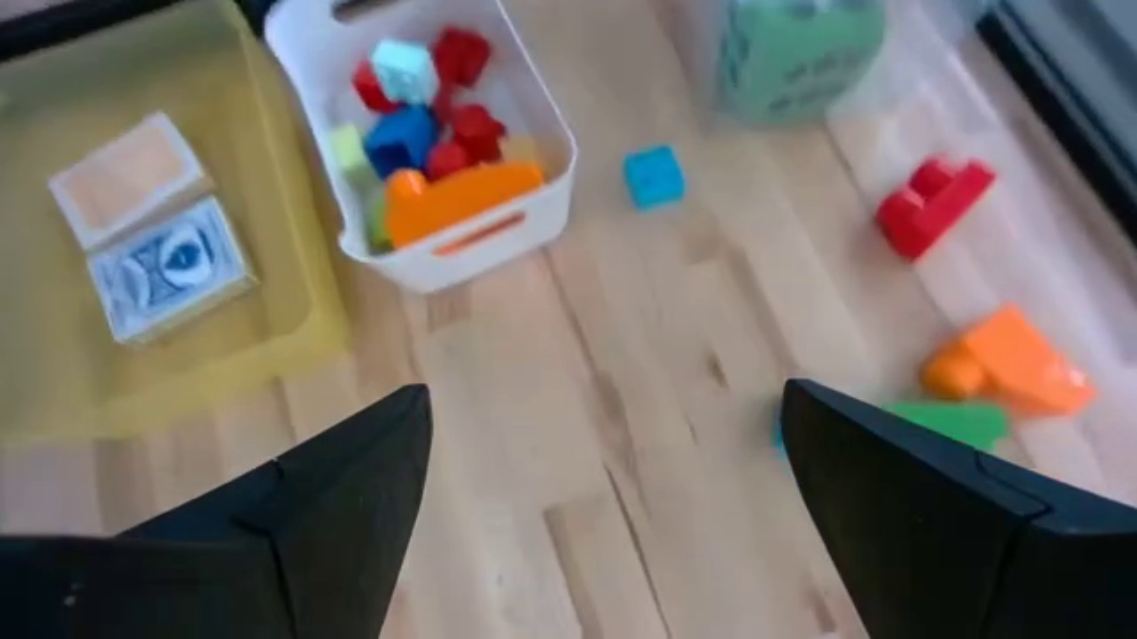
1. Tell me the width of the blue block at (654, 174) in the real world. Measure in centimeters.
3.9 centimeters
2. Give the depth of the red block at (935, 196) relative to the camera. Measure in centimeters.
35.2 centimeters
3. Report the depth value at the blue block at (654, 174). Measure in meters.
0.373 meters
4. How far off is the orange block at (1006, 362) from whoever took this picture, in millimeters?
315 millimeters
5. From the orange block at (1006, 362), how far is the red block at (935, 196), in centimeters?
10.7 centimeters
